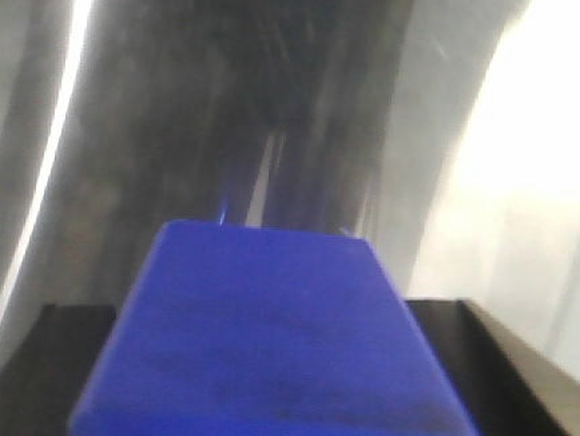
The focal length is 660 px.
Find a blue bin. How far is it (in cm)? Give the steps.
Pixel: (265, 377)
Edge pixels: (95, 366), (439, 366)
Span in the image = 439 - 95 = 344 px
Physical span ≈ 3.7 cm
Depth = focal length · physical span / span in the image = 660 · 3.7 / 344 = 7.1 cm
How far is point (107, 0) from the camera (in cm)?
19.5
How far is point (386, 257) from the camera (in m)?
0.200
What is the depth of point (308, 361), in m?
0.075
